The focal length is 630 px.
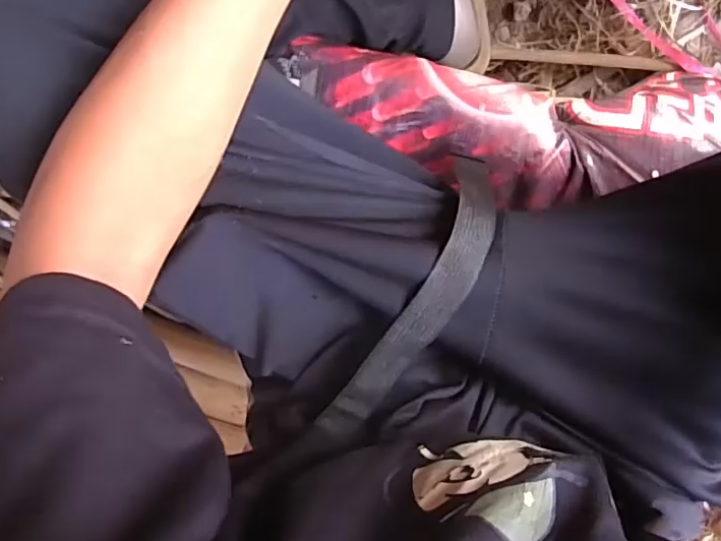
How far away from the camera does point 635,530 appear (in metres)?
0.279

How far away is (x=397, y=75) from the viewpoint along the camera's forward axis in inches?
16.96

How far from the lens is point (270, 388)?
0.411 meters

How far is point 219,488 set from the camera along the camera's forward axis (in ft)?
0.764

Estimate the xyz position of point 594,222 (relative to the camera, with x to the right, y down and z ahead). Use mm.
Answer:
(131, -23, 334)

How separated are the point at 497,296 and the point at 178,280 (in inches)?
6.84

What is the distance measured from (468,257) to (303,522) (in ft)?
0.525

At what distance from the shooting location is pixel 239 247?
321 mm

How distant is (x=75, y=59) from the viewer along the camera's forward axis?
27.9cm

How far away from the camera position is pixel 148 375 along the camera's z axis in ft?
0.813

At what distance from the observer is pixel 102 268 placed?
9.78 inches

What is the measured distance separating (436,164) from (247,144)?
0.175 metres

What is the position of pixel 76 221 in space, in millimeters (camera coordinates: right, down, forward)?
(-119, -16, 244)

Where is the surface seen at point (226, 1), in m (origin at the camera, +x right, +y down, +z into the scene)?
(-0.059, -0.115, 0.249)

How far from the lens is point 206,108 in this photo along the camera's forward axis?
265 mm
